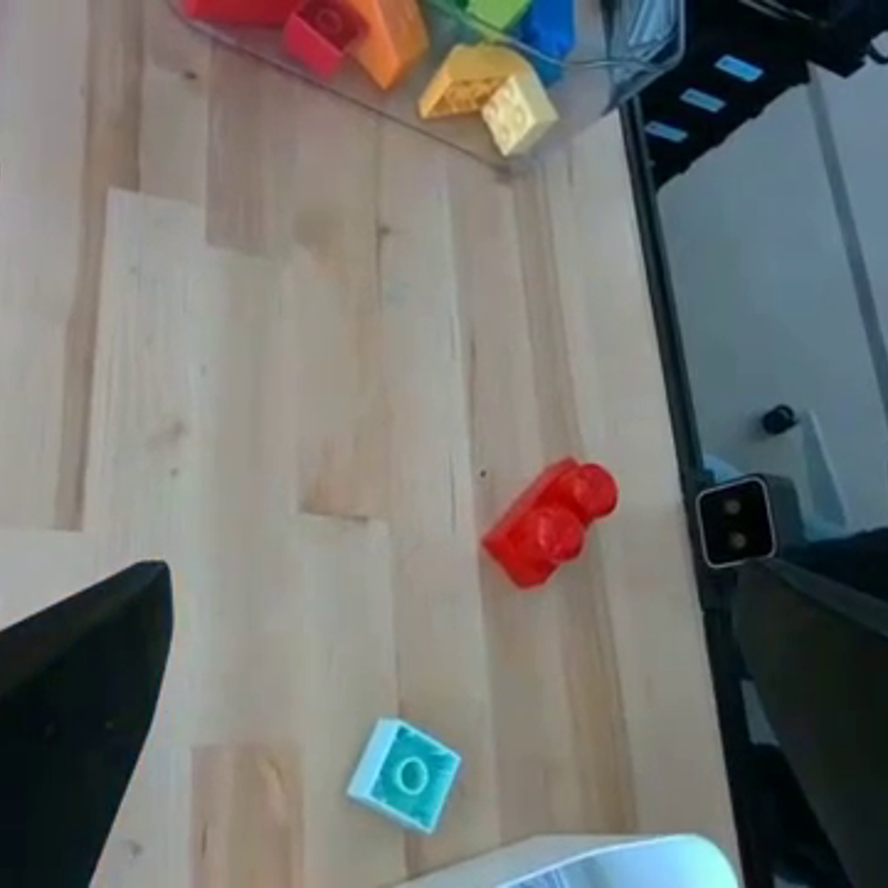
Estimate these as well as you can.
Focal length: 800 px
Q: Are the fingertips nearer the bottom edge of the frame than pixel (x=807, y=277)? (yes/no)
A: Yes
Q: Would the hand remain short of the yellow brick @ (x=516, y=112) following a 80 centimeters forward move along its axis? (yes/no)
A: No
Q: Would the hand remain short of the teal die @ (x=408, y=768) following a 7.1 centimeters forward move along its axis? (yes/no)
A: Yes
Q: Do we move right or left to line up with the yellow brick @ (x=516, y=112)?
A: Right
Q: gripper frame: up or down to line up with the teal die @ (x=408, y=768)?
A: Down
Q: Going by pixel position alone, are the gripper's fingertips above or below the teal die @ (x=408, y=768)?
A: Above
